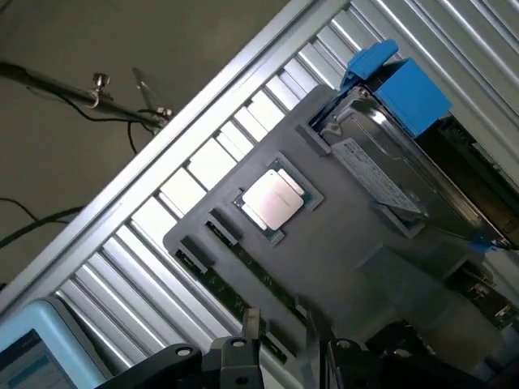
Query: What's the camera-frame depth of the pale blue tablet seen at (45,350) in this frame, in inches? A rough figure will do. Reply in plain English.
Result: In camera coordinates, the pale blue tablet seen at (45,350) has a depth of 11 inches.
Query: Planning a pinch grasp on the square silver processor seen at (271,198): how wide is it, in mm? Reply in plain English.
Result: Measured across, the square silver processor seen at (271,198) comes to 48 millimeters.
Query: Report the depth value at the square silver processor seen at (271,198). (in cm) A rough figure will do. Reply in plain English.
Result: The square silver processor seen at (271,198) is at a depth of 27 centimeters.
